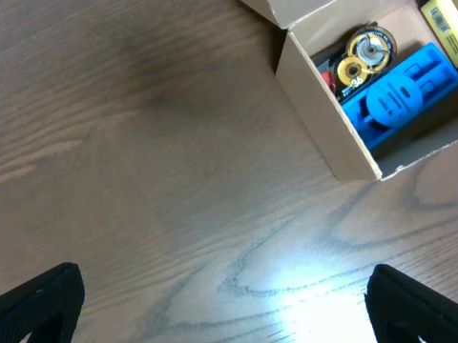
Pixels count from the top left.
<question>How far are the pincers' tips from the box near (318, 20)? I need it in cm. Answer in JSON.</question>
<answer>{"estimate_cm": 23.5}</answer>
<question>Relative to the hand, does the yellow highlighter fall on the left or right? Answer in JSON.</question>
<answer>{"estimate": "right"}</answer>
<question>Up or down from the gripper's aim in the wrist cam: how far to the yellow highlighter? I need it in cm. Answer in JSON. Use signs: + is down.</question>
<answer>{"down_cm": -7.8}</answer>
